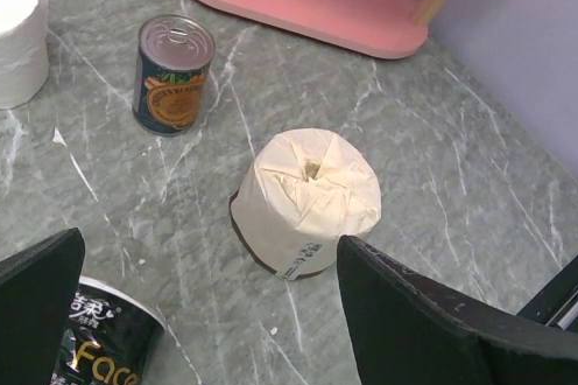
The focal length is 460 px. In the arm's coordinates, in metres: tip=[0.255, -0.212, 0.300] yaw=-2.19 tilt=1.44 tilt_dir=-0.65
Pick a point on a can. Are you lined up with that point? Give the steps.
Can: pixel (176, 47)
Going straight down, the gripper lands at: (145, 366)
Offset right in the image ≈ -0.004 m
Offset up in the image ≈ 0.281 m
Image right, in the arm's axes = (cos(yaw), sin(yaw)) = (cos(-2.19), sin(-2.19)) = (-0.580, -0.814)
Image up, in the arm's axes = (-sin(yaw), cos(yaw)) = (0.814, -0.580)
Move = offset right × image right + offset up × image up = -0.004 × (-0.580, -0.814) + 0.281 × (0.814, -0.580) = (0.231, -0.160) m
Goal = tip + move = (0.255, -0.212) + (0.231, -0.160) = (0.486, -0.372) m
Length of the move = √(0.231² + (-0.160)²) = 0.281 m
Lined up (within 0.02 m)? 0.281 ≥ 0.02, so no
